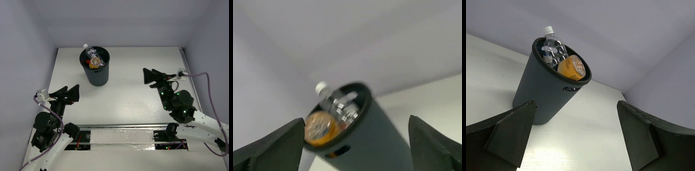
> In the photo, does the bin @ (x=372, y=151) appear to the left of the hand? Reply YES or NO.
NO
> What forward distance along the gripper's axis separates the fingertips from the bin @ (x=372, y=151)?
approx. 14.4 centimeters
